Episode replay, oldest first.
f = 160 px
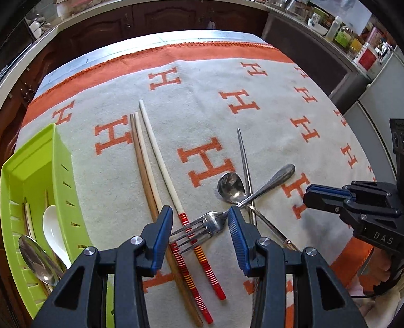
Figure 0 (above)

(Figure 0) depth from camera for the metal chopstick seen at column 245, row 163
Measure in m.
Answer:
0.169 meters
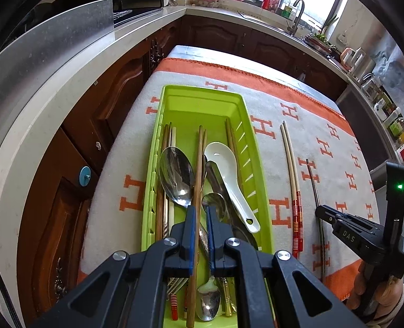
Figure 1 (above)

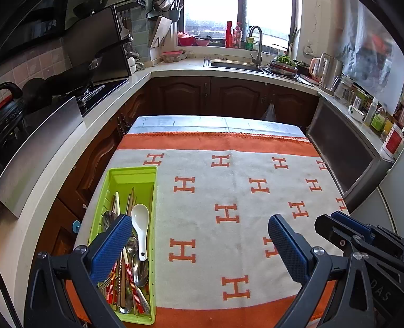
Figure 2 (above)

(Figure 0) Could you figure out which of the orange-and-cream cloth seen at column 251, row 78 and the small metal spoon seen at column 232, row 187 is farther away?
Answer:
The orange-and-cream cloth
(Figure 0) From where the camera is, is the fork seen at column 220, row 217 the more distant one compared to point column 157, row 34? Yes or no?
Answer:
No
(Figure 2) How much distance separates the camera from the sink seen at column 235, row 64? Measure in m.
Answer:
1.080 meters
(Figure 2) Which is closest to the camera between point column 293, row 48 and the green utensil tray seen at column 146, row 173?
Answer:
The green utensil tray seen at column 146, row 173
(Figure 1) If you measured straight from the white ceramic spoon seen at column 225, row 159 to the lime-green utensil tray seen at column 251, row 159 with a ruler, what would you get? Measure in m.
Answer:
0.034 meters
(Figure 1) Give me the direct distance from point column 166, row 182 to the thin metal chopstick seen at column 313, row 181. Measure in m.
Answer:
0.242 meters
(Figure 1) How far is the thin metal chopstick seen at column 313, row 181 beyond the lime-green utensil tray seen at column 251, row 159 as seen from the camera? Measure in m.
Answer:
0.050 meters
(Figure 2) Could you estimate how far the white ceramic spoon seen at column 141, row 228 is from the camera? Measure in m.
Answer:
0.265 meters
